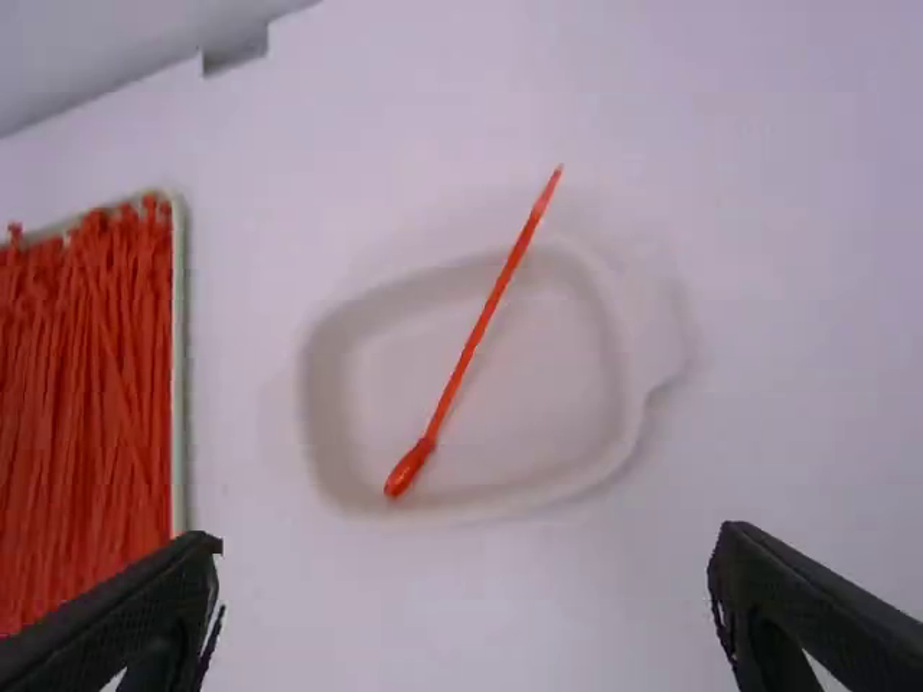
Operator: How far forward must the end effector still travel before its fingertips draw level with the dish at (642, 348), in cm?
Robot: 19 cm or so.
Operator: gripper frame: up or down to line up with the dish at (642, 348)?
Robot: Move the gripper down.
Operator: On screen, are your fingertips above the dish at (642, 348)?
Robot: No.
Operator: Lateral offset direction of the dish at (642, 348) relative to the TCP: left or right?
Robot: Hmm, right.
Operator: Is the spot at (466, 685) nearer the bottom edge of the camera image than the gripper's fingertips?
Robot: Yes.
